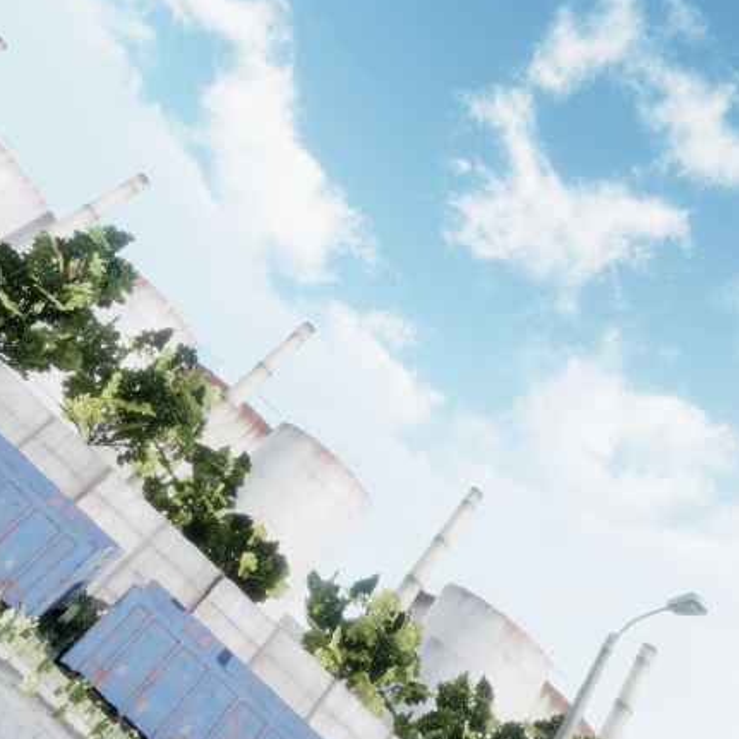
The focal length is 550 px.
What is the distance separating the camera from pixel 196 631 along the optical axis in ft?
60.3

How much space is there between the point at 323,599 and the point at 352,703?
6088 mm

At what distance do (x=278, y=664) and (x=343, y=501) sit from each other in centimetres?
3291

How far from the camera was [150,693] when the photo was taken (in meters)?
14.0

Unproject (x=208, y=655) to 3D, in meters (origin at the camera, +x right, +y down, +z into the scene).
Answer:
(-4.00, 7.18, 14.49)

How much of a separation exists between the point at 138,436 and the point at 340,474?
1186 inches

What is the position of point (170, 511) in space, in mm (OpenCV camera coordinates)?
(-9493, 6813, 27521)

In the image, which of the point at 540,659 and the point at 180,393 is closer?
the point at 180,393

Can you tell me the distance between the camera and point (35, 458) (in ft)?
69.4

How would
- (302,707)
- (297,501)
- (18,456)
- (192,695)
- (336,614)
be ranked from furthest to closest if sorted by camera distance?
(297,501) → (336,614) → (302,707) → (18,456) → (192,695)

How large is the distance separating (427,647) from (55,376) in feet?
140

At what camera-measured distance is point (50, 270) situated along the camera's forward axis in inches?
974

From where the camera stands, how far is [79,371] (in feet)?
85.3

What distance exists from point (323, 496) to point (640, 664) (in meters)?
37.1

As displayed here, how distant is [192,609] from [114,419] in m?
10.1

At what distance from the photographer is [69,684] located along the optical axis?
43.0 ft

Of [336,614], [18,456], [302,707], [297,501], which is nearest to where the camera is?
[18,456]

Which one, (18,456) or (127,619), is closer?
(127,619)

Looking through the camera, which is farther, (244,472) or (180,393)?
(244,472)

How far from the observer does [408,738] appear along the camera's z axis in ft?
87.1

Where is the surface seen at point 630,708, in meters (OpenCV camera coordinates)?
(25.71, 33.24, 54.11)

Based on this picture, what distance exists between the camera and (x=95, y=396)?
1005 inches

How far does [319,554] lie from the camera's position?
53384 mm
